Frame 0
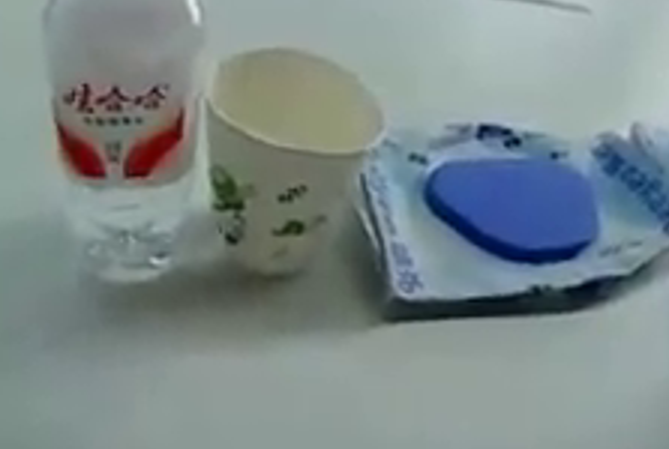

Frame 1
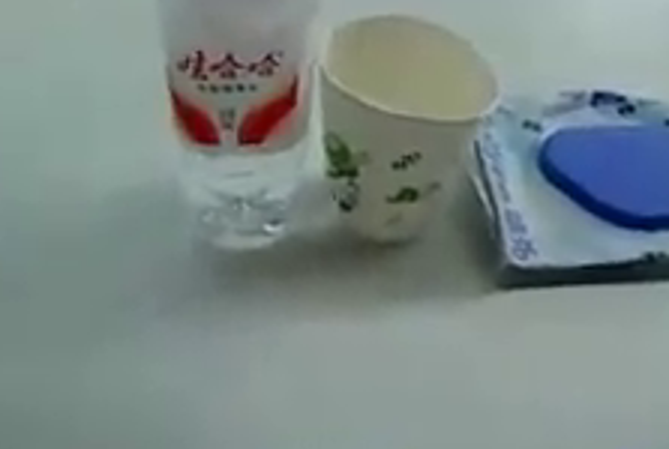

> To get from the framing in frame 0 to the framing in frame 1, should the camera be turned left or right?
Left.
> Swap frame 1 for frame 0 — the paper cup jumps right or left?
Left.
